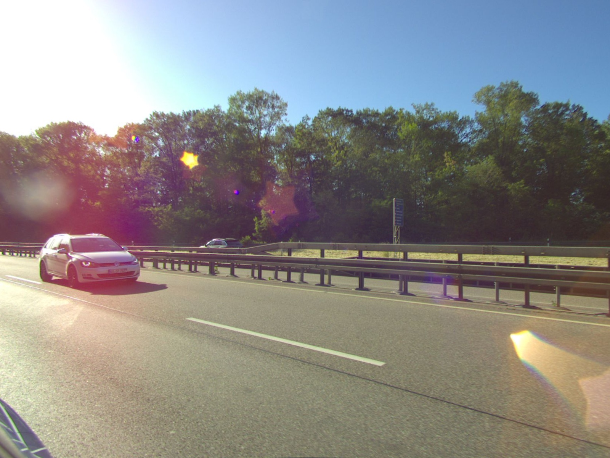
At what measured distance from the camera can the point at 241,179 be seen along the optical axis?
68.7m

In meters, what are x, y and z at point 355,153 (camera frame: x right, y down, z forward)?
(10.41, -15.09, 78.22)

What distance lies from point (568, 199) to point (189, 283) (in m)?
72.5

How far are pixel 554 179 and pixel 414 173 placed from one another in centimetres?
2224

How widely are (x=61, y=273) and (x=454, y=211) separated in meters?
46.2

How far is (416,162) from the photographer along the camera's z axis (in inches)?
2569

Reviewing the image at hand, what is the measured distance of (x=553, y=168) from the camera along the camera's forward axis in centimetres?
5876

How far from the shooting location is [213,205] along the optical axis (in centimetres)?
7640

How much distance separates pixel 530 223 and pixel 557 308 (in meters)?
45.1

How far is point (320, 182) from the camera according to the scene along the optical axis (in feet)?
242

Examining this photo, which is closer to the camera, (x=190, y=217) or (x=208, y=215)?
(x=190, y=217)

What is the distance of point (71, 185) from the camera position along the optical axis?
79362 mm

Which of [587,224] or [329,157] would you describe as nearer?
[587,224]

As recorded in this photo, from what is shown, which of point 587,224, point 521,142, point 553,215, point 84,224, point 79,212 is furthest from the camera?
point 79,212

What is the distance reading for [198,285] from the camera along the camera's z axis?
11.1m

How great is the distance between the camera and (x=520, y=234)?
158 feet

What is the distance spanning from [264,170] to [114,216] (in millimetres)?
26688

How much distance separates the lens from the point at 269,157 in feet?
235

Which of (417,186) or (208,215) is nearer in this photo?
(417,186)

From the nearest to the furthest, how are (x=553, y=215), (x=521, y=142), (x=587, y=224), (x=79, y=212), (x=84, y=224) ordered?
(x=587, y=224)
(x=553, y=215)
(x=521, y=142)
(x=84, y=224)
(x=79, y=212)

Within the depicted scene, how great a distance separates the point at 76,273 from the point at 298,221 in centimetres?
4453

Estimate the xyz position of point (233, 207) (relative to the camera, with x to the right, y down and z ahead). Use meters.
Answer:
(-14.82, -4.41, 78.89)

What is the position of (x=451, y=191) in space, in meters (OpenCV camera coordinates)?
(19.55, -4.82, 50.40)
